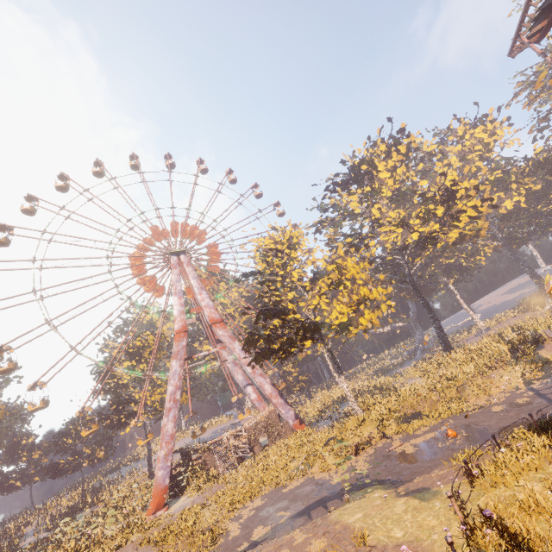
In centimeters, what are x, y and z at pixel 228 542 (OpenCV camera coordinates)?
(-241, 1365, 1416)

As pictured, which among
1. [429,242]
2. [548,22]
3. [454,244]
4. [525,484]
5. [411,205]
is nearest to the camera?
[525,484]

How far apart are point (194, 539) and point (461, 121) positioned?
6807 centimetres

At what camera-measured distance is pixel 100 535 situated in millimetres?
20000

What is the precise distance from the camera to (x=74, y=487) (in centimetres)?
5041

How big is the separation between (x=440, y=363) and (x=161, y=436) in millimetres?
30027

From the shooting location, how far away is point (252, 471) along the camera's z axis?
25.1m

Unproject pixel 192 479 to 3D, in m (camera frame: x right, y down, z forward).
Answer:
(-8.18, 19.96, 27.12)

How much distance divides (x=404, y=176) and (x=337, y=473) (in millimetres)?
35653

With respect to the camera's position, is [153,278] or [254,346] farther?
[153,278]

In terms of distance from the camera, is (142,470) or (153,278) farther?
(142,470)

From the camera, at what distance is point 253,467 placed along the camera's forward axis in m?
25.8

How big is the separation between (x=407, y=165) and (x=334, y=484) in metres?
38.7

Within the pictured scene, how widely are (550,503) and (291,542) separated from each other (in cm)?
873

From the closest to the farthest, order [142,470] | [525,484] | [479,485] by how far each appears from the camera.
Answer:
[525,484] < [479,485] < [142,470]

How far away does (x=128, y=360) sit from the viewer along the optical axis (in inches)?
1629

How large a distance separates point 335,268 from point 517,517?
1812cm

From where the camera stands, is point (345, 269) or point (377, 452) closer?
point (377, 452)

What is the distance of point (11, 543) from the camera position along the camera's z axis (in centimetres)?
3084

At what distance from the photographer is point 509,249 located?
4844cm

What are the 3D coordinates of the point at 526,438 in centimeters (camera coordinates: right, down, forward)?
(950, 616, 1046)

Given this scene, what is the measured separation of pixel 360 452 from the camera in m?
19.3

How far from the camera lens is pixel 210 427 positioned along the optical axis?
236ft
